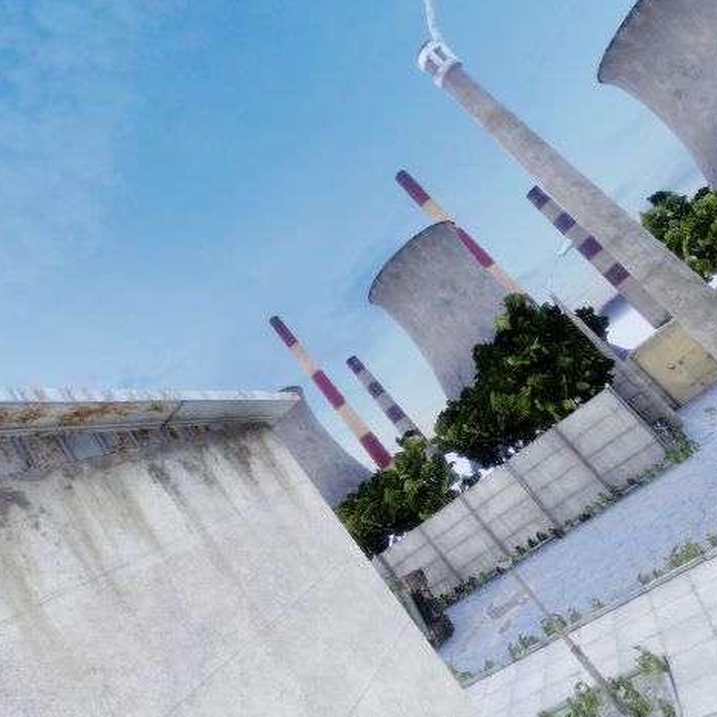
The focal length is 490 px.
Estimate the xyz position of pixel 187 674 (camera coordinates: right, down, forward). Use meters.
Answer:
(-1.64, 3.05, 4.38)

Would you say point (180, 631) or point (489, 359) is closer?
point (180, 631)

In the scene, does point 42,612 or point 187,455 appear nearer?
point 42,612

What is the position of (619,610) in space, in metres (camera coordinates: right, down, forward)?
(6.57, 6.43, 12.24)

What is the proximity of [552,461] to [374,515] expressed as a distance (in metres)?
10.2

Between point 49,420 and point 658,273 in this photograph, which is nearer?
point 658,273

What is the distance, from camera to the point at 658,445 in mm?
20684

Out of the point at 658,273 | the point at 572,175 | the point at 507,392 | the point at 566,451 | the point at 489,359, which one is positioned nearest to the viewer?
the point at 658,273

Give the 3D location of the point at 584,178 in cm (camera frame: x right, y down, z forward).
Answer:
(208, -163, 482)

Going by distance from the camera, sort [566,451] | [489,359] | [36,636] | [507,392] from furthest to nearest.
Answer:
[489,359] > [507,392] > [566,451] > [36,636]

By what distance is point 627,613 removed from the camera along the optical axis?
39.0 feet

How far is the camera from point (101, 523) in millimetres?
4881

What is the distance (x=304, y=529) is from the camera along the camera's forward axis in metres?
7.19

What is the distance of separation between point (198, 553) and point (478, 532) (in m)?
20.6

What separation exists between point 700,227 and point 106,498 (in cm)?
3969

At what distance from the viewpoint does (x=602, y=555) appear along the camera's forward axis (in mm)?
16165

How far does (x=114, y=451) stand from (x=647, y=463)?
70.7ft

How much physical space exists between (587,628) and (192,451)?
38.0 ft

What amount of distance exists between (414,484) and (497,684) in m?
14.4

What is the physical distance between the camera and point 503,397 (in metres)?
26.0

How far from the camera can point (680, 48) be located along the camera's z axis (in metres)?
87.2

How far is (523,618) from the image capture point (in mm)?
15838

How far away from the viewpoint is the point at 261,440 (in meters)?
8.03
